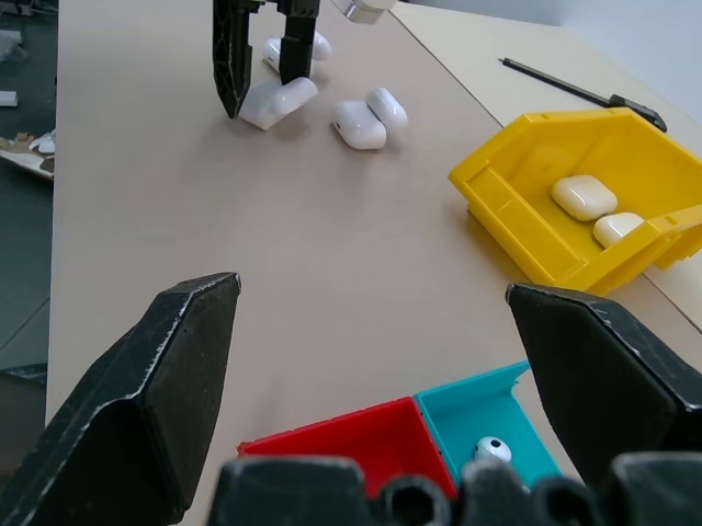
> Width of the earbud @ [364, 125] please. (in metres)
0.052 m.
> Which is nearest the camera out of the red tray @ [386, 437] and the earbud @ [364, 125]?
The red tray.
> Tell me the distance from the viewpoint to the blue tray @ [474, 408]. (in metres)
0.207 m.
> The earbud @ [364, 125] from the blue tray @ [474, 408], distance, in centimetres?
21.7 cm.
